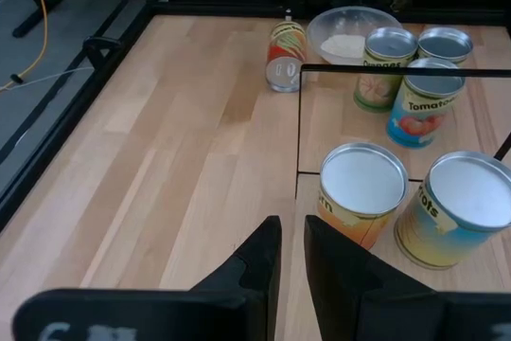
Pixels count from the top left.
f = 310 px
Would the silver lid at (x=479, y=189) be in the half of this photo touching the neighbouring image if the neighbour went on the left?
A) yes B) no
B
Suppose two grippers wait at opposite side edges of the image. Which one, right or left, has the shorter reach to the silver lid?
A) left B) right
B
